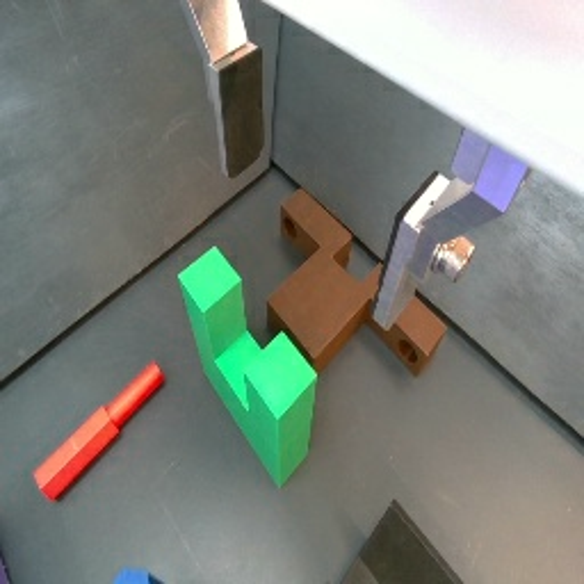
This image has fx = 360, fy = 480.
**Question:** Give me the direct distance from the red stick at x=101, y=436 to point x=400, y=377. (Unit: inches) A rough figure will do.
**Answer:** 10 inches

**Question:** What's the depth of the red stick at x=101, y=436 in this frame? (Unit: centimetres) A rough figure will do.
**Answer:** 27 centimetres

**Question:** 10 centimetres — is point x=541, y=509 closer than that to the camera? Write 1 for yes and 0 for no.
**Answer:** 0

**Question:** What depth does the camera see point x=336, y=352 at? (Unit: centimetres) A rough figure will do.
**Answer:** 32 centimetres

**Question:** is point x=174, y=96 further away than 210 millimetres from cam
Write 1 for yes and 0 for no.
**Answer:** 1

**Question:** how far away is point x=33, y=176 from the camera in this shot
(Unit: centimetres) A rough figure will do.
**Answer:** 30 centimetres

